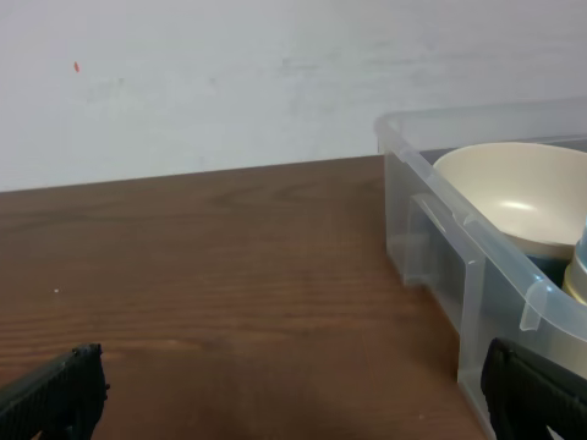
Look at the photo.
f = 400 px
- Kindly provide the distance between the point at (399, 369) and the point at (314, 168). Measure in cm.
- About 37.4 cm.
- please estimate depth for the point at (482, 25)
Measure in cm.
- About 55.4 cm.
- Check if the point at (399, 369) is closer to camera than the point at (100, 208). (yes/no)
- Yes.
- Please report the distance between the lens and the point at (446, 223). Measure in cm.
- About 24.8 cm.
